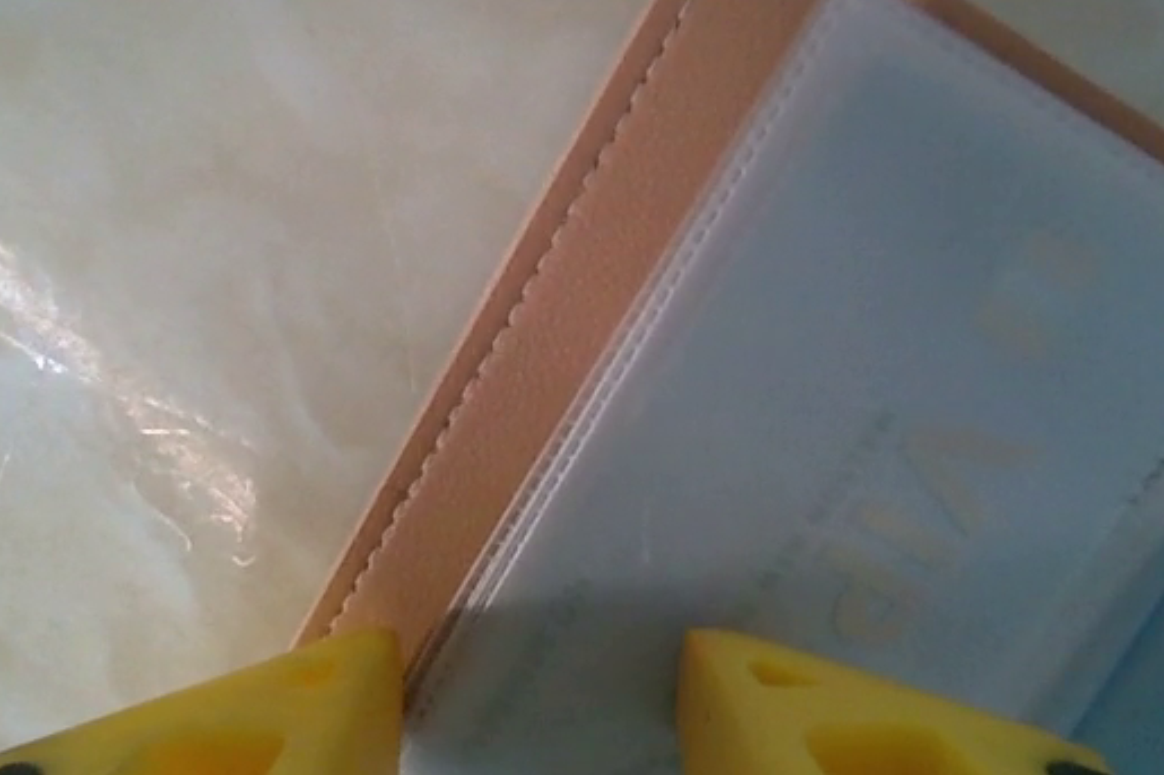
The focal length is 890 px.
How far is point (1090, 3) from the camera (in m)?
0.09
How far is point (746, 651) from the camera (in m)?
0.08
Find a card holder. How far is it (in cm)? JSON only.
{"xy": [930, 227], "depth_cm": 8.5}
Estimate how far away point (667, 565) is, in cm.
8.8
